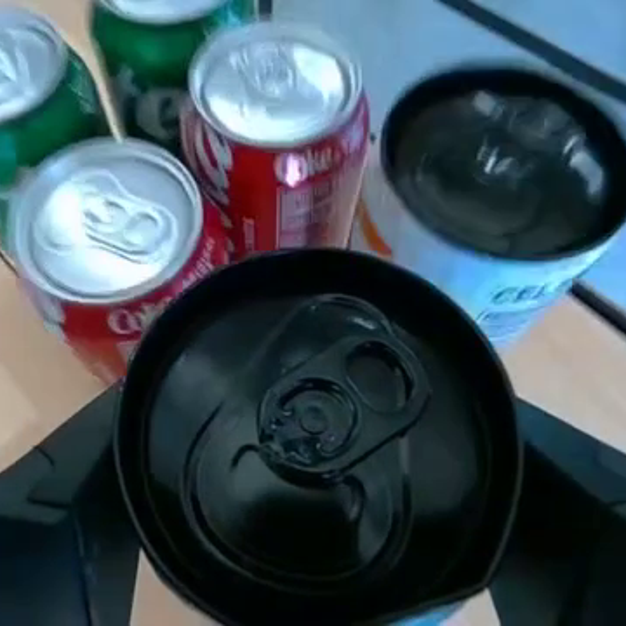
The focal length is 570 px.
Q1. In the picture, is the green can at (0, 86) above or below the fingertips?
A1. In the picture, the green can at (0, 86) is above the fingertips.

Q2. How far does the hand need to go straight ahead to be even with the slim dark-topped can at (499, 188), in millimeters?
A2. Close to 25 millimeters.

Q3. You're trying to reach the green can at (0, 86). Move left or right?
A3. The answer is left.

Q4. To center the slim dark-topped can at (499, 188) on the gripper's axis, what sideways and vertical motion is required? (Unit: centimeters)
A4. Shift 4.5 centimeters to the right and 3.8 centimeters up.

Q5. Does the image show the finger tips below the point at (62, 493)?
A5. No.

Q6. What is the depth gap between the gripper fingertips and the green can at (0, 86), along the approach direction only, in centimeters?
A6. 10.1 centimeters ahead.

